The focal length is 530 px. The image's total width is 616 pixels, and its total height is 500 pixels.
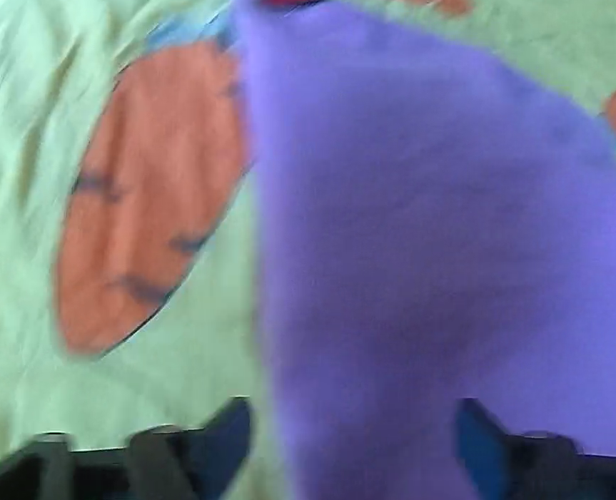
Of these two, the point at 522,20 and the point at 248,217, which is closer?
the point at 248,217

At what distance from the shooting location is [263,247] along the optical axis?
22.0 centimetres

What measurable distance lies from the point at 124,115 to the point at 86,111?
0.021 m

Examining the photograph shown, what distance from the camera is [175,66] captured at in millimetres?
285

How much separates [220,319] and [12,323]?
8.9 centimetres

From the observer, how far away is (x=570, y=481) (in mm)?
77

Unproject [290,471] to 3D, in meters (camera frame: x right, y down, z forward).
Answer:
(-0.007, 0.079, 0.180)

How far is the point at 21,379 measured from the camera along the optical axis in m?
0.183

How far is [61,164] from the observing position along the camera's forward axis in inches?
9.30

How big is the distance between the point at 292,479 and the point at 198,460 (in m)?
0.091

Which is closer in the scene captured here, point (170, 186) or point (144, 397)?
point (144, 397)

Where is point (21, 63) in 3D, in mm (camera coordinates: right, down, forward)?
(-168, -109, 263)

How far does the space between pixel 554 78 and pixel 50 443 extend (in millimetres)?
413

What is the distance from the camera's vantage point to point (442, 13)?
384 millimetres

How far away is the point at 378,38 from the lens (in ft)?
1.014

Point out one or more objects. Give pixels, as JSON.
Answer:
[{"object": "soft purple cloth garment", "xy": [436, 235]}]

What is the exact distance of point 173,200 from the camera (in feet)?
0.787
